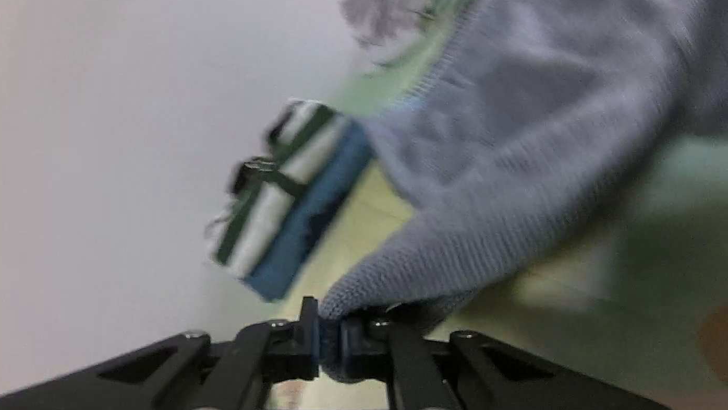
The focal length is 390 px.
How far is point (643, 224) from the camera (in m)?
0.131
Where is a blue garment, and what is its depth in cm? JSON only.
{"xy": [309, 218], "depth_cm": 42.2}
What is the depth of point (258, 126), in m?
0.610
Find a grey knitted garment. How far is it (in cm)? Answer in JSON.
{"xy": [593, 43], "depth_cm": 17.9}
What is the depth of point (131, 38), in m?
0.526
